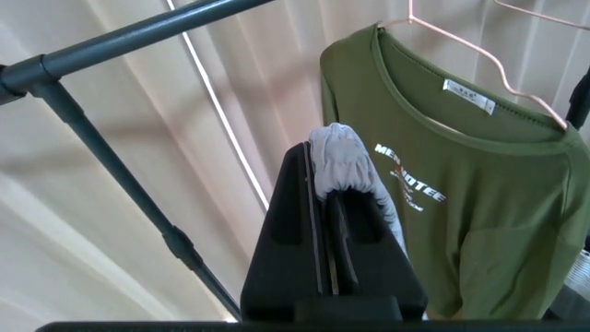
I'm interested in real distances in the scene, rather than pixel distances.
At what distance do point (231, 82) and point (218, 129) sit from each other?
10.4cm

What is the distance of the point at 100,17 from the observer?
464 mm

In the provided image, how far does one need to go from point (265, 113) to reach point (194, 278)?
0.597 meters

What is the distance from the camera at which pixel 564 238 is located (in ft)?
0.959

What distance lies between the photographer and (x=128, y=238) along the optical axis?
28.08 inches

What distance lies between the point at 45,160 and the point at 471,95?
67.6 cm

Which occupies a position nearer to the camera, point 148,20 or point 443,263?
point 148,20

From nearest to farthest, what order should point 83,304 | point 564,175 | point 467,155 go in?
point 564,175 < point 467,155 < point 83,304

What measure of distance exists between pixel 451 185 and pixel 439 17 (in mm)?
412

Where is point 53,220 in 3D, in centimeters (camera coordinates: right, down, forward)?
(-48.1, 10.9, 59.9)

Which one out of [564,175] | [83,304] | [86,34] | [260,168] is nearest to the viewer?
[564,175]

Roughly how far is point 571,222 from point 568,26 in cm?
70.9

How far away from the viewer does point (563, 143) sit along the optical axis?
253 mm

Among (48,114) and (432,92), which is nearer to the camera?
(432,92)

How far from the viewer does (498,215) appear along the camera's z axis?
34.2 cm

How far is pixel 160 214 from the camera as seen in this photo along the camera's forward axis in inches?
15.95

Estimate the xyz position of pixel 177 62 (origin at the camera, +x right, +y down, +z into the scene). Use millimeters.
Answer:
(-193, -174, 501)

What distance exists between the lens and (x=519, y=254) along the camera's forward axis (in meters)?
0.347

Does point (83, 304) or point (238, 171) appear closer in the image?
point (238, 171)

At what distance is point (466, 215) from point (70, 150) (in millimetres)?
678

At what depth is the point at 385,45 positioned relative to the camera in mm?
369

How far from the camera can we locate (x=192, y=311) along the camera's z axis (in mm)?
970

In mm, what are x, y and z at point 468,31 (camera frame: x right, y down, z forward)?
(386, -297, 658)
